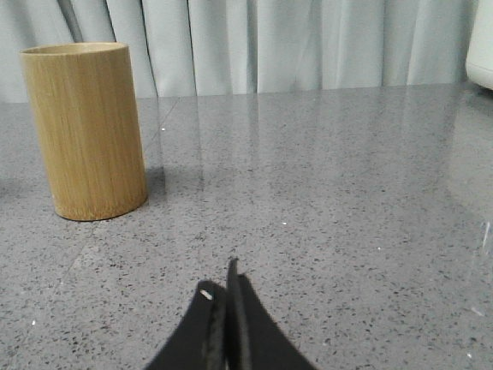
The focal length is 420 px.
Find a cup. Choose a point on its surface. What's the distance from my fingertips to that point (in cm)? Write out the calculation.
Where the fingertips would meet: pixel (227, 311), depth ≈ 11.7 cm
Cup: pixel (79, 83), depth ≈ 29.9 cm
Ahead = object depth - fingertip depth = 29.9 - 11.7 = 18.2 cm
Right of the fingertips ≈ -10.0 cm
Down from the fingertips ≈ -11.1 cm
Total distance = sqrt(ahead^2 + right^2 + down^2) = sqrt(18.2^2 + (-10.0)^2 + (-11.1)^2) = 23.5 cm
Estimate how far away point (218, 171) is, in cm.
42.8
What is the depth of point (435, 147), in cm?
45.1
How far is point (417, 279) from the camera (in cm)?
25.2
